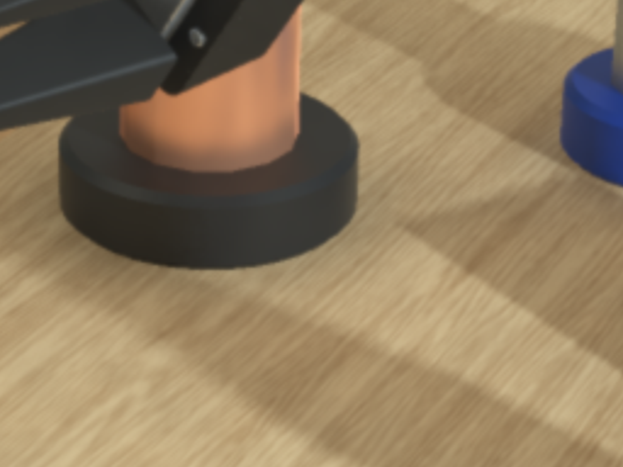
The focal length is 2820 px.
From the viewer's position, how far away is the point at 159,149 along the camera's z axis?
3.936 feet

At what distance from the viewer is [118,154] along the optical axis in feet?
3.973

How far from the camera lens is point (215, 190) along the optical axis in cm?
118.2

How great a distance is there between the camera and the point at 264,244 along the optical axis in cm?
118.9
